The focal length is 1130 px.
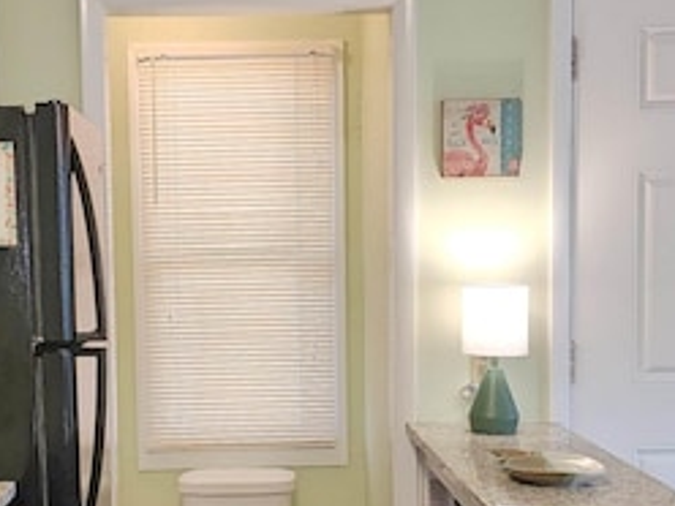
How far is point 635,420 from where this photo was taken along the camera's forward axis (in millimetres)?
3104

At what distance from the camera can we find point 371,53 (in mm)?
3678

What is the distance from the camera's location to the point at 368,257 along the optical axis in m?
3.79

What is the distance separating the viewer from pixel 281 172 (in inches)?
159

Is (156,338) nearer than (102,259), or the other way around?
(102,259)

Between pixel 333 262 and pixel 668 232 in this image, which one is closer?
pixel 668 232

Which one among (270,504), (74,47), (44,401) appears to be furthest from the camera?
(270,504)

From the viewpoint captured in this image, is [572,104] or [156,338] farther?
[156,338]

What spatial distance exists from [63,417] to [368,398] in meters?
1.70

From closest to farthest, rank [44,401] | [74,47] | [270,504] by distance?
[44,401]
[74,47]
[270,504]

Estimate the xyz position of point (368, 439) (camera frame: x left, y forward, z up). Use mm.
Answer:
(-104, 3786, -630)

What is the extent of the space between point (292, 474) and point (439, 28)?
5.38 ft

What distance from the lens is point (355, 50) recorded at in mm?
4055

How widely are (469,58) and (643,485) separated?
1334mm

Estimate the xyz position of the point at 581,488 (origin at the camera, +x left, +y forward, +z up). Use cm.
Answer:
(-47, 219, -46)

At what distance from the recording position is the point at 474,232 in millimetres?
3078

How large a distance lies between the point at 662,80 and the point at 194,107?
1.63 metres

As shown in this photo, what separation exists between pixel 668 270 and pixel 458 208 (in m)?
0.59

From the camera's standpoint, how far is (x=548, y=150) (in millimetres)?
3093

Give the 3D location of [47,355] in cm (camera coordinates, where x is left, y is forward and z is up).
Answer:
(58, 223, -20)

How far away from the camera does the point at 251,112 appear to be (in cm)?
403

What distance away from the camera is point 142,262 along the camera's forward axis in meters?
3.99

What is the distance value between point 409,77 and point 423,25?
0.46 feet
